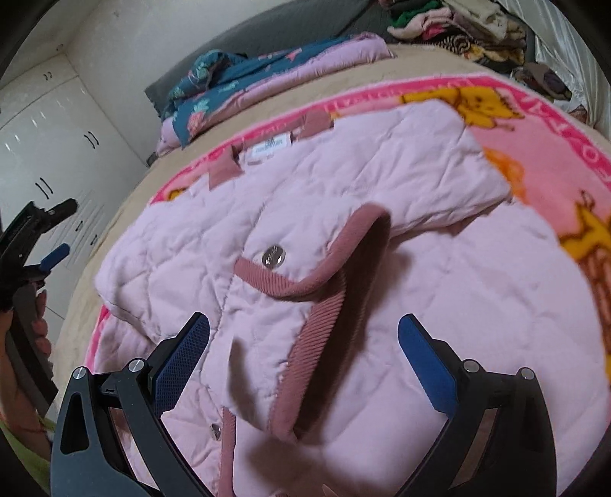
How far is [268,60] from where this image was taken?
0.962 metres

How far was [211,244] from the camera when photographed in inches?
7.35

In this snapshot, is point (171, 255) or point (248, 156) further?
point (248, 156)

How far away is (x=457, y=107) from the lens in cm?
29.1

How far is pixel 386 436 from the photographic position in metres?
0.087

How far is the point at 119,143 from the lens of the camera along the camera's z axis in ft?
6.071

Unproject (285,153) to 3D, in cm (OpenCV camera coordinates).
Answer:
(-2.3, -11.8, 26.7)

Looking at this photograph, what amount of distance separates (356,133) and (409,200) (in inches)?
4.84

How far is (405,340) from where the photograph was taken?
100mm

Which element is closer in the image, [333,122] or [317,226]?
[317,226]

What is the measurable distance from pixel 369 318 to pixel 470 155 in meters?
0.169

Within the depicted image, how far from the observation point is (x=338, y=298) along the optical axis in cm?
11.7

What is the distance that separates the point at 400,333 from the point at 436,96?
0.428m

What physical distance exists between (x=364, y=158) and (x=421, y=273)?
12.1cm

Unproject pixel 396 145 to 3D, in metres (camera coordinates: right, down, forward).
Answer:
(0.086, -0.099, 0.192)

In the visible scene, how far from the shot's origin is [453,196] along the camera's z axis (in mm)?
142

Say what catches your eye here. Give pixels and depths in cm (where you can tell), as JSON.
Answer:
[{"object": "silver snap", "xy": [273, 256], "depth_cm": 15.2}, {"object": "jacket", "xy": [382, 191], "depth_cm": 17.2}, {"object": "blanket", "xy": [535, 126]}, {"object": "rose-trimmed cuff", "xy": [325, 306], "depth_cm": 11.8}]

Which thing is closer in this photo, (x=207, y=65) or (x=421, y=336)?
(x=421, y=336)
